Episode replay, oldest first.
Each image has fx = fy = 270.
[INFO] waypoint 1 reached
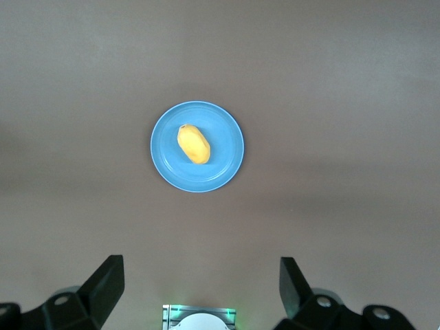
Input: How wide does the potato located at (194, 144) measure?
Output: approximately 5.0 cm
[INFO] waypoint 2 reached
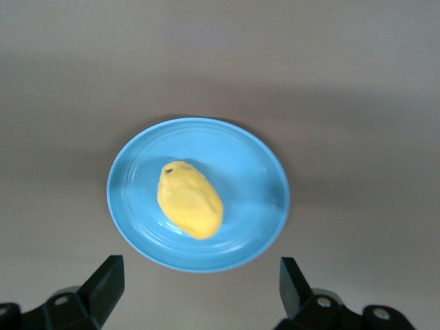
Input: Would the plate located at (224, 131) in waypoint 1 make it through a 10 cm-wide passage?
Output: no
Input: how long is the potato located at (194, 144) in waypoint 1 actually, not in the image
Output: approximately 8.9 cm
